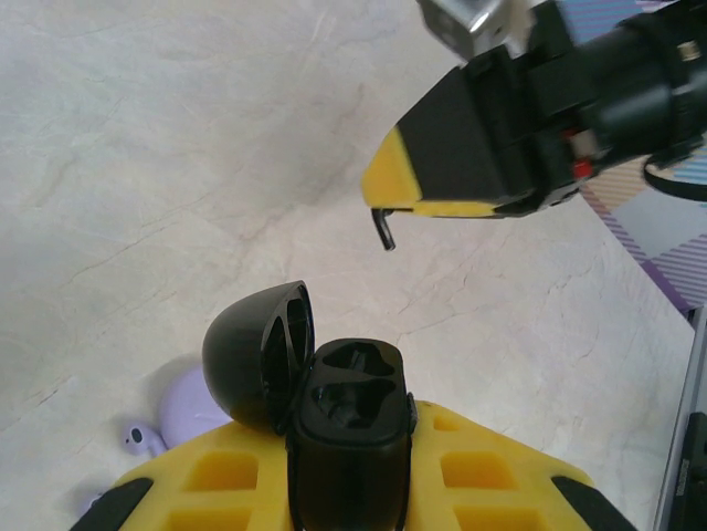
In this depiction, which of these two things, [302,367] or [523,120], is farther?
[523,120]

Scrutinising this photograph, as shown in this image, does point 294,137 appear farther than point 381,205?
Yes

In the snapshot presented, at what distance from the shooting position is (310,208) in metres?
0.325

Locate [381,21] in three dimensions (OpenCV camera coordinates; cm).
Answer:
(4.2, -29.9, 52.6)

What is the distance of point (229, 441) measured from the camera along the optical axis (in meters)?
0.069

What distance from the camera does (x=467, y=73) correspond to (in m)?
0.181

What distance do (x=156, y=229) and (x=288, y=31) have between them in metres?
0.269

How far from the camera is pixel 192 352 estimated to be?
0.234 m

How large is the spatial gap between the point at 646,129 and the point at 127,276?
10.06 inches

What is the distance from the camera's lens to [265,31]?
1.315ft

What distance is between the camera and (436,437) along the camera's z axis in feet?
0.233

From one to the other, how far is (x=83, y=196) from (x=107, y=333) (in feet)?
0.273

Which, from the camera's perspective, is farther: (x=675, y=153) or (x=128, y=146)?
(x=128, y=146)

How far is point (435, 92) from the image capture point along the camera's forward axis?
0.600ft

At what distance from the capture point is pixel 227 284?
26.2cm

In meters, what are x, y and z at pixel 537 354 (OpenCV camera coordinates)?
(0.164, 0.076, 0.373)

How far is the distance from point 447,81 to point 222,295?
168 millimetres

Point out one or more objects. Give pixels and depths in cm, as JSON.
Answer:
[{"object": "black charging case", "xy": [349, 415], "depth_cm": 8.0}, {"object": "tiny lavender earbud", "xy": [138, 441], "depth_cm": 19.1}]
